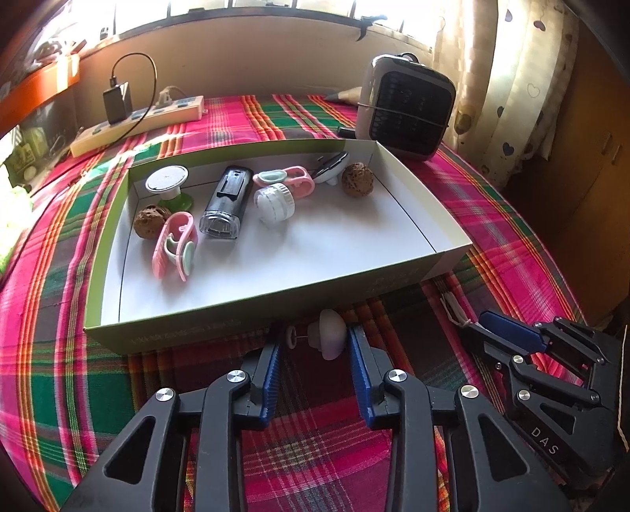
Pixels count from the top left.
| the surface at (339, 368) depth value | 123 mm |
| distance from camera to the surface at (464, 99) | 331 mm |
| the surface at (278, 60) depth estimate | 391 mm |
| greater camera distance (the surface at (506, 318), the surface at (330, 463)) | the surface at (506, 318) |
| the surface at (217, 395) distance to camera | 67 mm |
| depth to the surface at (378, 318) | 145 mm |
